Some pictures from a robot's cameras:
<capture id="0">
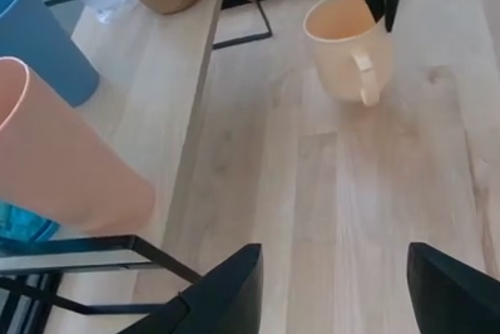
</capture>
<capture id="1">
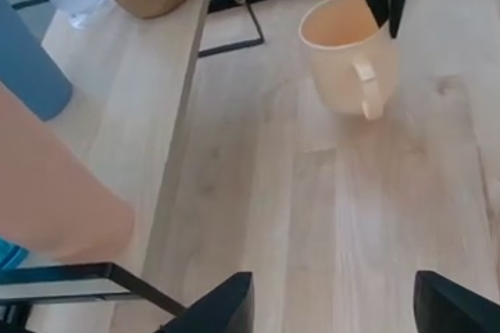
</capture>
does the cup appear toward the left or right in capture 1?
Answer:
Right.
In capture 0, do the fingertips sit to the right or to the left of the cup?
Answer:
Left.
